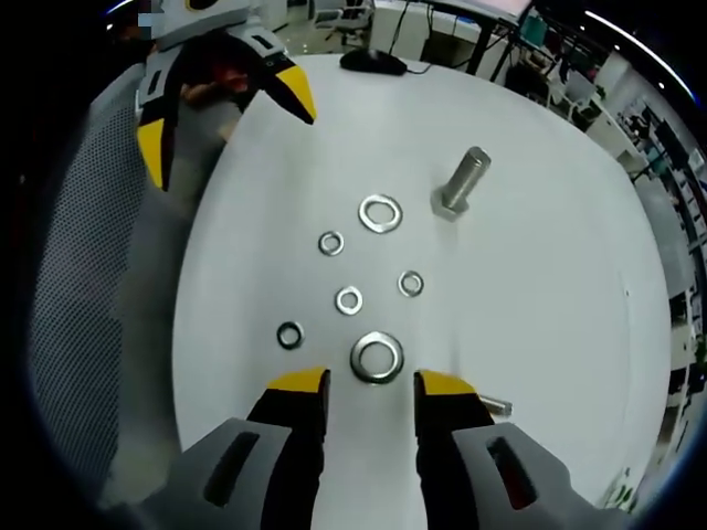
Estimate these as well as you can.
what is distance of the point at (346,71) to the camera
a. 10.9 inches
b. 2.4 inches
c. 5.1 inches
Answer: a
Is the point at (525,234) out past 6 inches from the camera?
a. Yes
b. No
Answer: a
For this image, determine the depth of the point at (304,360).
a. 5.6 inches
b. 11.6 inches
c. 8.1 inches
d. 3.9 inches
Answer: a
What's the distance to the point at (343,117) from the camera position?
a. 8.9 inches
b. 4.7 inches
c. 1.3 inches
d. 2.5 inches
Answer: a
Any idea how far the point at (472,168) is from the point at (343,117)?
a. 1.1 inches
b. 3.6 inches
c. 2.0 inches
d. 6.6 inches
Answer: d
